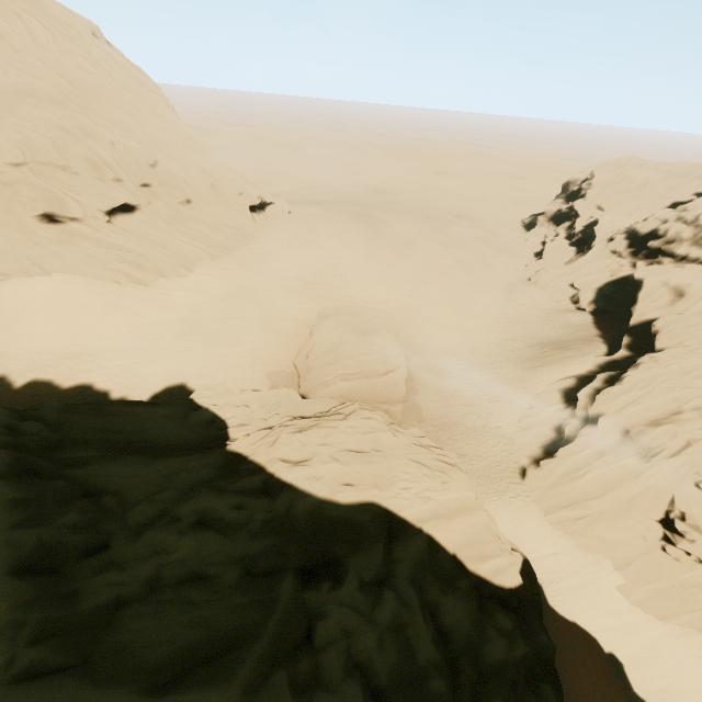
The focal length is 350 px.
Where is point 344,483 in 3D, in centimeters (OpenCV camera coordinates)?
(-20, 428, 1137)

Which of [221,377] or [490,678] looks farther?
[221,377]

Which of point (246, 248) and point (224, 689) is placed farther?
point (246, 248)

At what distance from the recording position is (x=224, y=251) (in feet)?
121

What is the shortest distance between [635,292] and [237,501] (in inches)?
1746

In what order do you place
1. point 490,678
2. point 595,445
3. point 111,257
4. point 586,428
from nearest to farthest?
1. point 490,678
2. point 595,445
3. point 586,428
4. point 111,257

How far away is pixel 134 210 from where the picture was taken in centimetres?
3272

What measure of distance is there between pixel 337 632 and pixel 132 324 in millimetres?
29199

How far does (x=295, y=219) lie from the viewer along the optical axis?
4509cm

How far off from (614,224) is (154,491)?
2477 inches

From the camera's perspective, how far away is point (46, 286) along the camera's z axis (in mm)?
28172

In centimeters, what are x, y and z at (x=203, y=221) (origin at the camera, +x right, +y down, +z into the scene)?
(-1551, -1367, 3691)

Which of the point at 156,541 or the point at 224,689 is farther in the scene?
the point at 156,541

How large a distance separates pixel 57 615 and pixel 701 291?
151ft

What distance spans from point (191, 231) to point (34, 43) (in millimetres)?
18495

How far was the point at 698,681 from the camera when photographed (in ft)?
59.8

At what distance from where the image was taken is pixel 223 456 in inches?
519

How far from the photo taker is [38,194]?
89.7 ft

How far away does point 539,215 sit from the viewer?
251 feet

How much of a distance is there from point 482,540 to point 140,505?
441 inches

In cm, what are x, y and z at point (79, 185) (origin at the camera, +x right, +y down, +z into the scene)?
(-2260, -1374, 2922)

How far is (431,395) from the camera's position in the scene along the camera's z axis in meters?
30.6

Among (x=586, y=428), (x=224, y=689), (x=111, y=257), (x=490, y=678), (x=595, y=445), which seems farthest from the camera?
(x=111, y=257)
